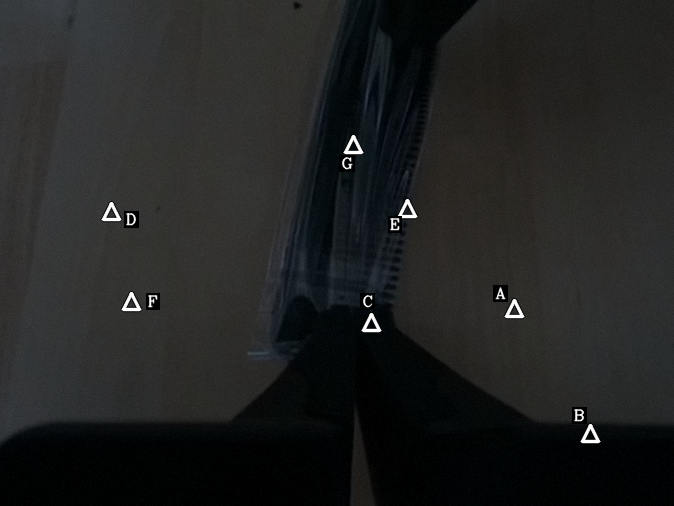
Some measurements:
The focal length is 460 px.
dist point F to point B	10 cm
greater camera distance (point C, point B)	point C
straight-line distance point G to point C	4 cm
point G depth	11 cm
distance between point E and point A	3 cm
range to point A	10 cm
